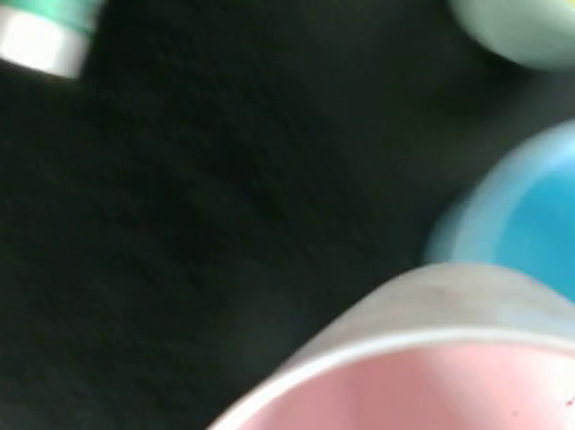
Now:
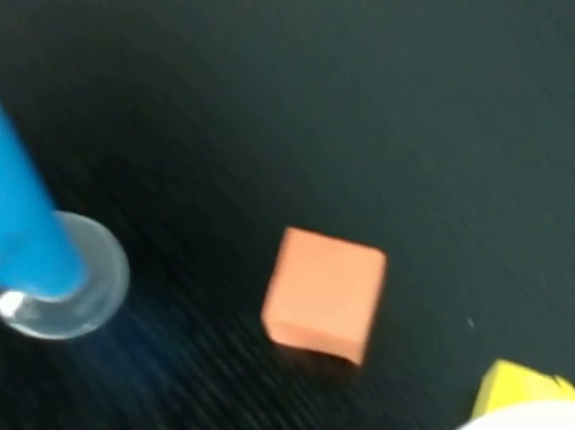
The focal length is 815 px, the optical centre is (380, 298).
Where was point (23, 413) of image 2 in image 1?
out of view
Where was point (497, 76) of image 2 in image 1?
out of view
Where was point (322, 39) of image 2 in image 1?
out of view
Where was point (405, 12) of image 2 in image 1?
out of view
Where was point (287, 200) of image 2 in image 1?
out of view
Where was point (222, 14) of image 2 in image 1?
out of view
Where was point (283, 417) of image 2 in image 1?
out of view
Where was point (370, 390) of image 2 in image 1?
out of view
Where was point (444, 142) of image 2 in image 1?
out of view
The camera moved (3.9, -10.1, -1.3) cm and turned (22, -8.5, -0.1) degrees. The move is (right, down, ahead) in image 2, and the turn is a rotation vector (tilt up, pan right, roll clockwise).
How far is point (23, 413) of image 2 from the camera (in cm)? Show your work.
In image 1: out of view, so can't triangulate
Estimated depth ~ 34.7 cm
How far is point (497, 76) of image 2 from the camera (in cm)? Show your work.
In image 1: out of view, so can't triangulate
Estimated depth ~ 39.7 cm
